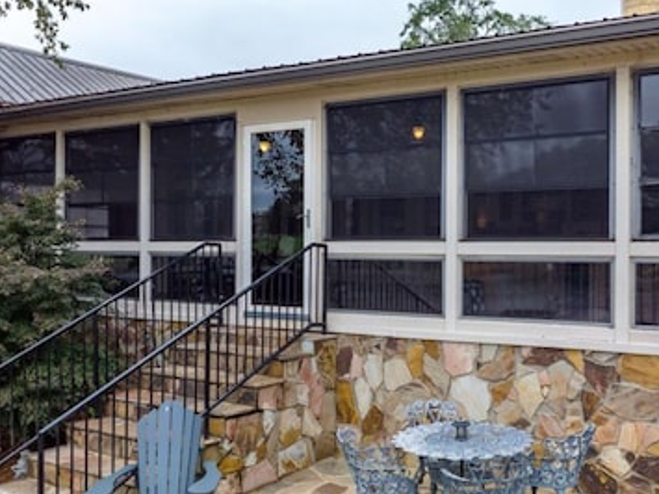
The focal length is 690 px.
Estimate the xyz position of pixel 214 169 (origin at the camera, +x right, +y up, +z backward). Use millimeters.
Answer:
(-1217, 817, -7401)

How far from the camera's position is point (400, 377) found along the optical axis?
6.16 metres

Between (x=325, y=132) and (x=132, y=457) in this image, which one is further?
(x=325, y=132)

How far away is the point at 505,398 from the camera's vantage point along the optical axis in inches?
221

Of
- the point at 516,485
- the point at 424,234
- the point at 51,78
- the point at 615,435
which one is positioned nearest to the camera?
the point at 516,485

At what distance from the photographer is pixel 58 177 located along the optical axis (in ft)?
27.7

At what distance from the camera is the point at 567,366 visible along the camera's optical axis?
5.40 meters

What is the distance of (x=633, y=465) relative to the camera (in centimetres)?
512

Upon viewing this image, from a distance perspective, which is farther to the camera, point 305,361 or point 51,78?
point 51,78

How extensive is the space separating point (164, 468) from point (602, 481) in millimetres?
3285

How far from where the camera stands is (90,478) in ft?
17.3

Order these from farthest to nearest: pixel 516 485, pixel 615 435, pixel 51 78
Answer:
pixel 51 78, pixel 615 435, pixel 516 485

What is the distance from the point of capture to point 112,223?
8.14 meters

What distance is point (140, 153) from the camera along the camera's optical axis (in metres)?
7.87

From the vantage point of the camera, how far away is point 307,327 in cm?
647

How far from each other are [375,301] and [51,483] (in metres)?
3.07

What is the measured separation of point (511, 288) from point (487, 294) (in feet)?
0.72

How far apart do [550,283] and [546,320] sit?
0.30 metres

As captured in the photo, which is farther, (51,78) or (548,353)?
(51,78)

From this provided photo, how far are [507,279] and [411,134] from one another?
1576mm

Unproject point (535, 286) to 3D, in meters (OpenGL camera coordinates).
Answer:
(1.70, -0.33, -5.64)

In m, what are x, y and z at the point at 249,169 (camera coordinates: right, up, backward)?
(-0.81, 0.79, -7.13)

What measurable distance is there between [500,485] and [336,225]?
316 cm
